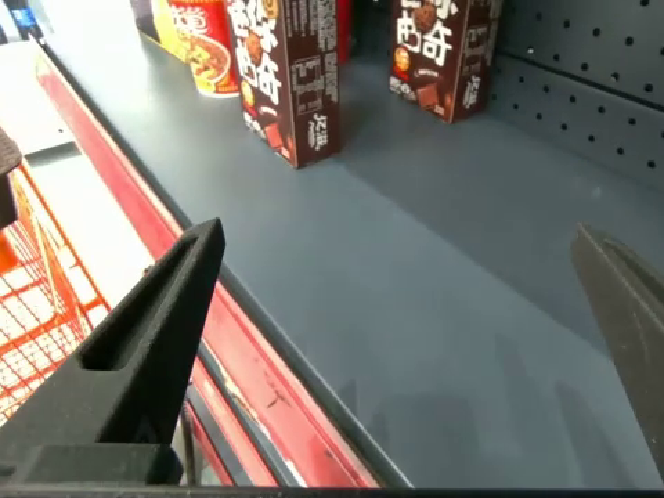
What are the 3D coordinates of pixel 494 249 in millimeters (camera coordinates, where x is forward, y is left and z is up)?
(297, -110, 0)

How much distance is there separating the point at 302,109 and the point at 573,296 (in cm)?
23.5

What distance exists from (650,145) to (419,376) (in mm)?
288

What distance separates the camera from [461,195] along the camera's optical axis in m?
0.337

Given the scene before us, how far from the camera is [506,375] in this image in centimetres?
23.4

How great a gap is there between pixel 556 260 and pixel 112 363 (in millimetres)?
276

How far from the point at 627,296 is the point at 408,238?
0.220 meters

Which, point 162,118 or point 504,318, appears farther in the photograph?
point 162,118

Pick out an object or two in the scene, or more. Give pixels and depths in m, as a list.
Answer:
- shelf (454, 277): 0.283 m

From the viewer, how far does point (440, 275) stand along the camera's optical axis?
285 mm

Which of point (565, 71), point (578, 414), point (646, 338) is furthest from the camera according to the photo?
point (565, 71)

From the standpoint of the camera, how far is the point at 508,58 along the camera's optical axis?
42.7 cm

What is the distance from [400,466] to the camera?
212 mm

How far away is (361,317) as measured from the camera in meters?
0.270

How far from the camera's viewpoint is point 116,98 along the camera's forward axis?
18.73 inches

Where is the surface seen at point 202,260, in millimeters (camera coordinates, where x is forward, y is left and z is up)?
(107, 30, -3)

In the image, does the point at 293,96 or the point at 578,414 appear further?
the point at 293,96

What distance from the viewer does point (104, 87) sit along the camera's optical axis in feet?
1.632
